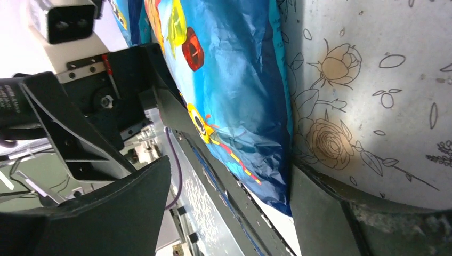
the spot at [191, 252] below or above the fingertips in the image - Below.
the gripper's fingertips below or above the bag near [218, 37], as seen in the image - Below.
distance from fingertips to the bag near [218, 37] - 7 centimeters.
